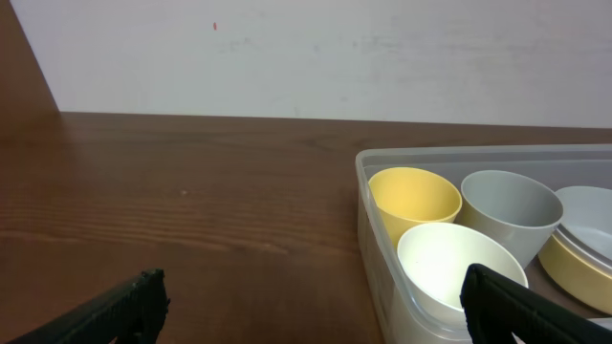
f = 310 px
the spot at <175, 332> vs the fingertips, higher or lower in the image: lower
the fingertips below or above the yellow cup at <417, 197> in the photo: below
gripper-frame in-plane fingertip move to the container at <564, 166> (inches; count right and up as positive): +10.3, -2.4
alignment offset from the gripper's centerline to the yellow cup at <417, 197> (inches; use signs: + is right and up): +4.1, -3.1
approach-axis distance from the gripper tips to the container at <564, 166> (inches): 8.4
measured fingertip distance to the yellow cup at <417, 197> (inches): 8.8
